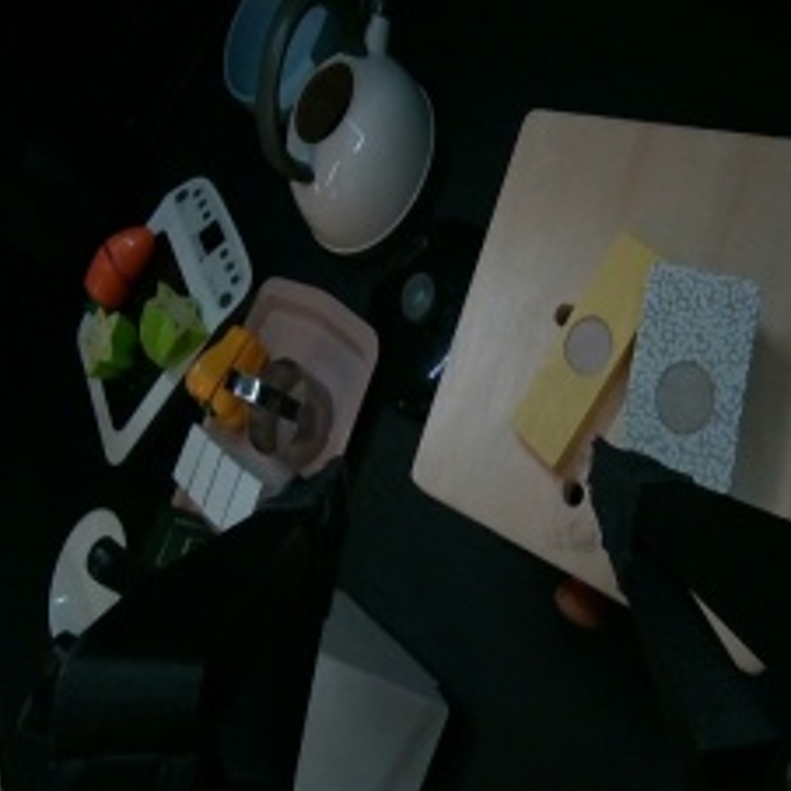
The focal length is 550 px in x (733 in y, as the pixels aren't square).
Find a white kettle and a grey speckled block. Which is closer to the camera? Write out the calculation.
White kettle: at (355, 148), depth ≈ 38.9 cm
Grey speckled block: at (691, 358), depth ≈ 17.8 cm
Comparison: 17.8 < 38.9
Closer to the camera: grey speckled block
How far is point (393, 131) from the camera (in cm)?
39.4
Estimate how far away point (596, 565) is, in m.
0.204
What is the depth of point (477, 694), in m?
0.319
